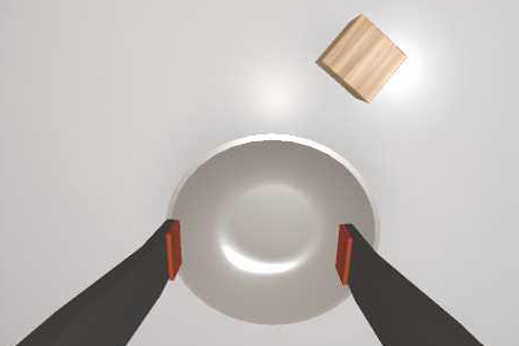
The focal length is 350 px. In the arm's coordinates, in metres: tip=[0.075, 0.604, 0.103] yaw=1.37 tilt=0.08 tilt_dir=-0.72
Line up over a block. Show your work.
Block: at (362, 59)
Where the gripper would land: (265, 191)
Gap right in the image ~ 0.048 m
Gap up in the image ~ 0.080 m
Image right, in the arm's axes = (cos(yaw), sin(yaw)) = (cos(1.37), sin(1.37)) = (0.199, 0.980)
Image up, in the arm's axes = (-sin(yaw), cos(yaw)) = (-0.980, 0.199)
Move = gap right * image right + gap up * image up = 0.048 * (0.199, 0.980) + 0.080 * (-0.980, 0.199) = (-0.069, 0.063) m
New position = tip + move = (0.075, 0.604) + (-0.069, 0.063) = (0.006, 0.667) m
Length of the move = sqrt((-0.069)**2 + 0.063**2) = 0.093 m
Lined up already (within 0.02 m)? 0.093 >= 0.02, so no
